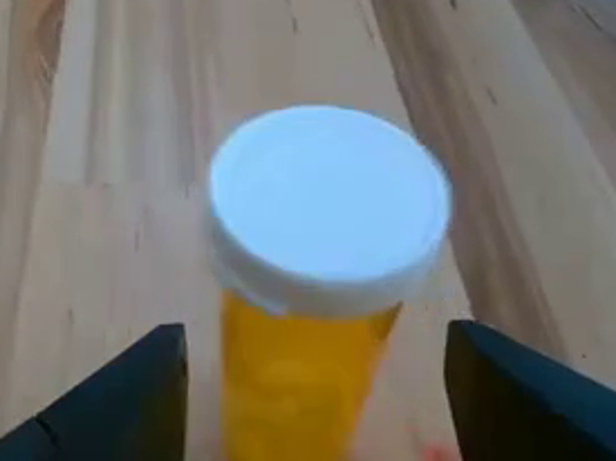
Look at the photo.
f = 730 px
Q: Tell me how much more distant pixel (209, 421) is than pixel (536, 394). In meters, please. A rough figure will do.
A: 0.04 m
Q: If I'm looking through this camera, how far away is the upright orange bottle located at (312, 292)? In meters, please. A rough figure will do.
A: 0.07 m
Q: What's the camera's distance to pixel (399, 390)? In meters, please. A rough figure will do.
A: 0.13 m
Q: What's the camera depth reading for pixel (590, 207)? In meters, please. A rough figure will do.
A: 0.17 m
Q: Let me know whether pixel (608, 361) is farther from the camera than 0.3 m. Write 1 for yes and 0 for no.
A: 0
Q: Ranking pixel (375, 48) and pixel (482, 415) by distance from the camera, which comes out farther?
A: pixel (375, 48)
